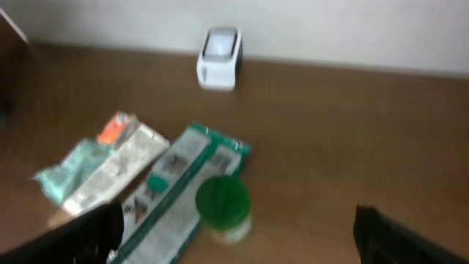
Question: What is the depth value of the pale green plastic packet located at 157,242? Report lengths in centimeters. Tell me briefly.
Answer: I'd estimate 33.1 cm.

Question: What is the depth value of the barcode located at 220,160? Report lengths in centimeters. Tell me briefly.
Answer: I'd estimate 40.5 cm.

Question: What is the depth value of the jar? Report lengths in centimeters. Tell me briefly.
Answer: I'd estimate 28.9 cm.

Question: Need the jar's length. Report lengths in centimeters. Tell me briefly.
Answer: 8.9 cm end to end.

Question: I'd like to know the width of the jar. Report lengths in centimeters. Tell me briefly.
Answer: I'd say 5.9 cm.

